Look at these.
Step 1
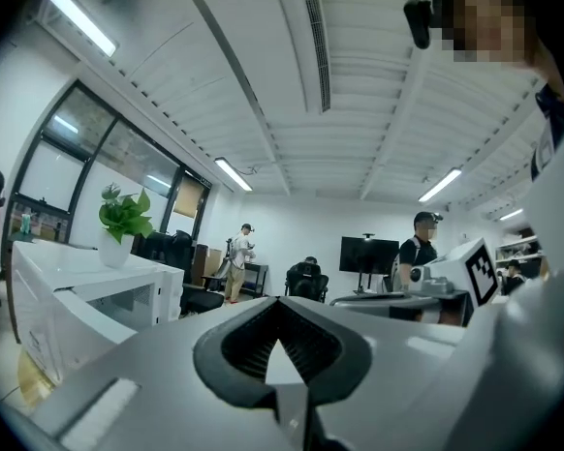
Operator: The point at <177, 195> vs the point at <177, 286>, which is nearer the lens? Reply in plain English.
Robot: The point at <177, 286>.
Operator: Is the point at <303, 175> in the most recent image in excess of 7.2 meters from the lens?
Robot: No
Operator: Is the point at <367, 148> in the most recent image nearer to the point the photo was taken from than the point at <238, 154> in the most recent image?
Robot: Yes
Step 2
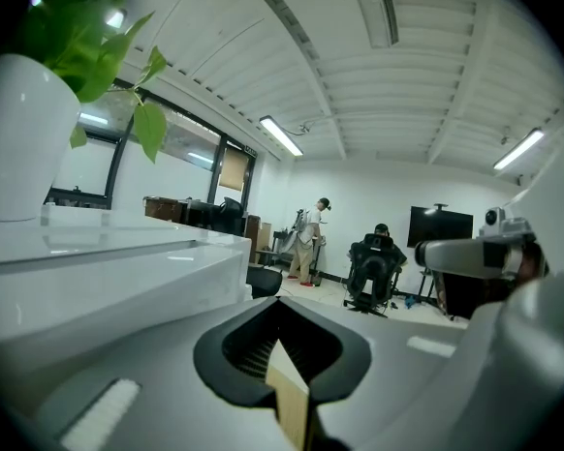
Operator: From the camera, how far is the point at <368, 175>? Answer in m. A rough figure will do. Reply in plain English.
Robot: About 2.7 meters.
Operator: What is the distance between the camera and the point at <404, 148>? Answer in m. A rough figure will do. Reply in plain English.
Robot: Looks like 2.2 meters.
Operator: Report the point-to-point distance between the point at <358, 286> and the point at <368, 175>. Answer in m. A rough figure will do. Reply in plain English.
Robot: They're about 2.3 meters apart.
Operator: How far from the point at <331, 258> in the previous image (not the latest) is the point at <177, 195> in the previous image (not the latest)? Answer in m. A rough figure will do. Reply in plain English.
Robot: The distance is about 3.7 meters.
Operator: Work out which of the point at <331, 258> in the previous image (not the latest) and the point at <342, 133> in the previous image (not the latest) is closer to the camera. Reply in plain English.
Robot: Closer: the point at <342, 133> in the previous image (not the latest)
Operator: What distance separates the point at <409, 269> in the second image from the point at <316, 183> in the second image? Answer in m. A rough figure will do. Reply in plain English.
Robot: ~2.7 meters
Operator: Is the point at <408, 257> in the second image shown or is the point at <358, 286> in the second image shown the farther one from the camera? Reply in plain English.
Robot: It would be the point at <408, 257> in the second image shown.
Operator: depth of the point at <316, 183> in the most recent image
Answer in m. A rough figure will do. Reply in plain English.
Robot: 3.3 meters.
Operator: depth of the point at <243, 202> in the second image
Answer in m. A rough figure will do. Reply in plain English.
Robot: About 3.3 meters.
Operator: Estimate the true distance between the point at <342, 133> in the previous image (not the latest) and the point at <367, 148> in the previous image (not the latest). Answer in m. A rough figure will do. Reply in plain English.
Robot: Approximately 0.5 meters.
